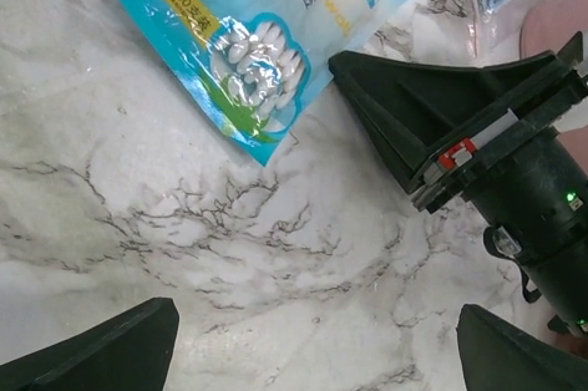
approach-axis distance from the jaw tips to the packet located at 247,25	14.9 cm
left or right from the fingertips to the packet located at 247,25	left
